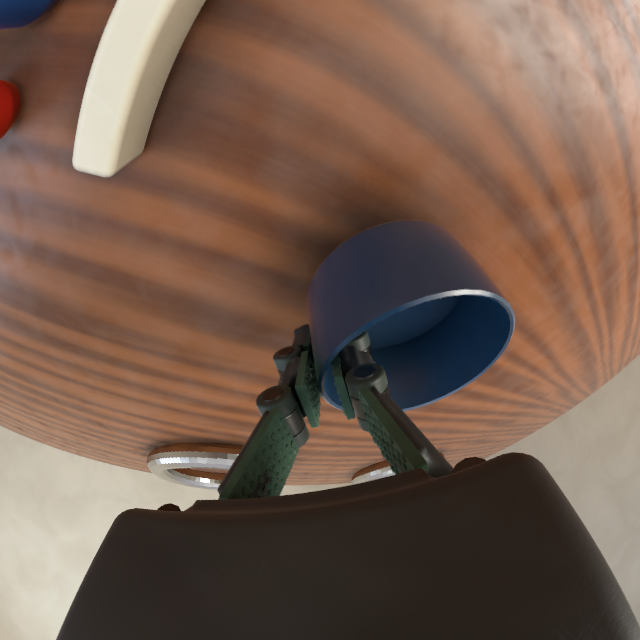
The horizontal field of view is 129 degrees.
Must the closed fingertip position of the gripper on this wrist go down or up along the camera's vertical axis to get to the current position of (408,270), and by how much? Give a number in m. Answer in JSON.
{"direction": "up", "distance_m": 0.038}

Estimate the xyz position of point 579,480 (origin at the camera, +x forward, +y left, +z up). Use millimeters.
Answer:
(1381, -2151, -1330)

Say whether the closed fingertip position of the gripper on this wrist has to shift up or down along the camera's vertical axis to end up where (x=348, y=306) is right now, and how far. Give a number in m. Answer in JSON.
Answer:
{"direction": "up", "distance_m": 0.024}

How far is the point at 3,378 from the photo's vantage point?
0.238 meters

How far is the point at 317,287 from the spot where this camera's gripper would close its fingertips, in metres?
0.042

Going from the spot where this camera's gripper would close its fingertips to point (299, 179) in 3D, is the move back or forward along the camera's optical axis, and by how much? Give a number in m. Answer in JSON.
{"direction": "back", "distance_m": 0.026}

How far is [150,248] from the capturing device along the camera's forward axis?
0.520 ft

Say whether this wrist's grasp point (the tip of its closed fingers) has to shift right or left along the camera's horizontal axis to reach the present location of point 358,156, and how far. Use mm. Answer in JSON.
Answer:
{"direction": "right", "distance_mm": 18}

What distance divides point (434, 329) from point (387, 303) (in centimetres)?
11.5

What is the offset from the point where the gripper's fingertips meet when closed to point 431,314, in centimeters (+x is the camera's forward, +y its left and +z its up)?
(2.5, -7.7, 2.2)

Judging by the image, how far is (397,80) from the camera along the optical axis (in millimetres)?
104

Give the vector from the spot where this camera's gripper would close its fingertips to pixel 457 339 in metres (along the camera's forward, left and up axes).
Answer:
(0.012, -0.092, 0.004)

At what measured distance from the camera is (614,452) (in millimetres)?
1195

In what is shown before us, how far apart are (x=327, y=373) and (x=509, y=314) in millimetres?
104

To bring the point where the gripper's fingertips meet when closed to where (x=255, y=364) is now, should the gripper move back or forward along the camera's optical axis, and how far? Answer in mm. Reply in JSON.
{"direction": "forward", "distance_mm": 99}

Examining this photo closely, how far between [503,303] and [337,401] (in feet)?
0.337

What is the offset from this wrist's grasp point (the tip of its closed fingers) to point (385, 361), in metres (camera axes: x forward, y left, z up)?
(0.035, -0.045, -0.013)

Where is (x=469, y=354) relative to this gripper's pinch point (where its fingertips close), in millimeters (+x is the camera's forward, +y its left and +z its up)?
(0, -95, -5)

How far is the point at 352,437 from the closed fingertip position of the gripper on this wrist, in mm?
371

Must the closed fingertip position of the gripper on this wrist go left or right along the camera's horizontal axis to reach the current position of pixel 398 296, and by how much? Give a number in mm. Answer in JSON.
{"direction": "right", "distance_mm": 26}
